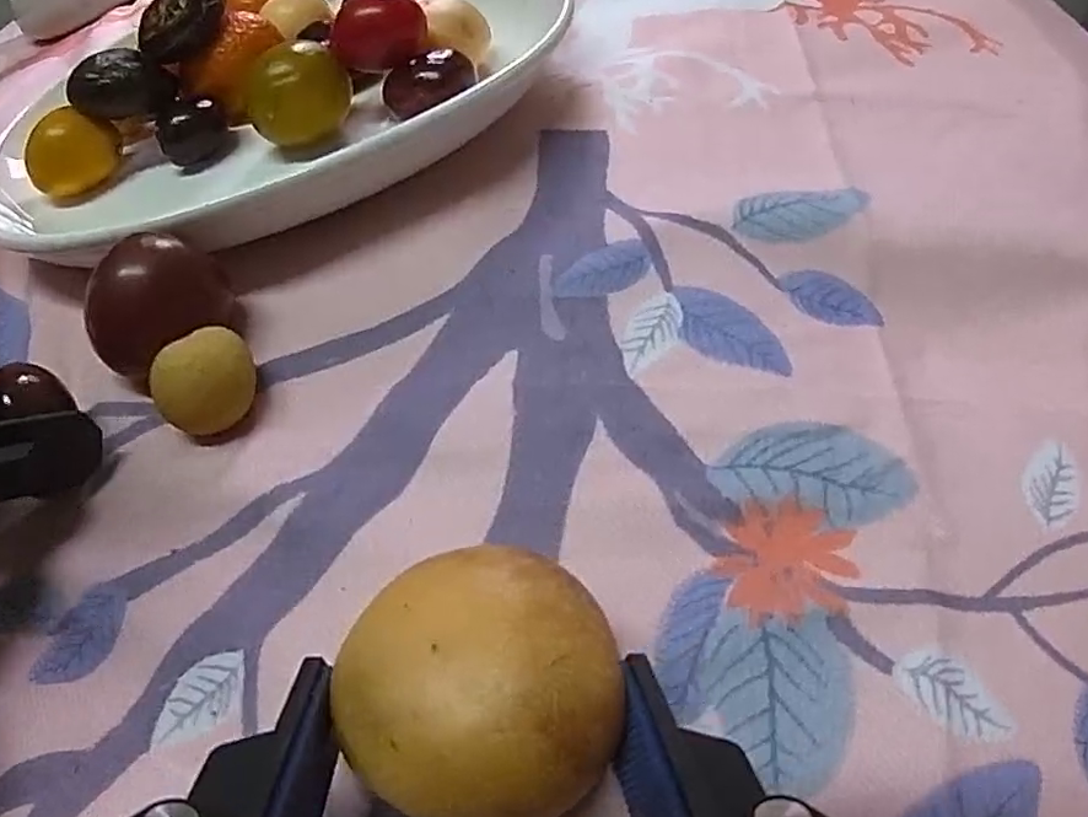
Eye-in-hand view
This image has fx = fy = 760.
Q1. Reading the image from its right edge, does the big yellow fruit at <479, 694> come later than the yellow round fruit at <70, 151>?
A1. no

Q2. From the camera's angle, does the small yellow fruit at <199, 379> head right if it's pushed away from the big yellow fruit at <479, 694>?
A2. no

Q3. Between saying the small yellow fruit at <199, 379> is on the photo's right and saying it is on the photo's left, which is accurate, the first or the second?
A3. the second

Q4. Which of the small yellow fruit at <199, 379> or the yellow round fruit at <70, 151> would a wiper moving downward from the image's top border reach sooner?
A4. the yellow round fruit

